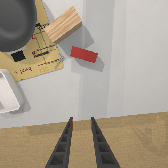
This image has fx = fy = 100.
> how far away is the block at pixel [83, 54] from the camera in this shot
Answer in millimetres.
Maybe 225 millimetres.
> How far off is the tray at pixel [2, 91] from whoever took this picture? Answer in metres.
I'd say 0.281 metres.
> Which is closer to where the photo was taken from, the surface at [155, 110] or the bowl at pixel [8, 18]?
Pretty sure it's the bowl at pixel [8, 18].
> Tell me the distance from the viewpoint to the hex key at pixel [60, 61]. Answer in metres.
Approximately 0.258 metres.
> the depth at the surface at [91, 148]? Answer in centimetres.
About 158.2 centimetres.
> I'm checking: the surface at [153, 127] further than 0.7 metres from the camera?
yes
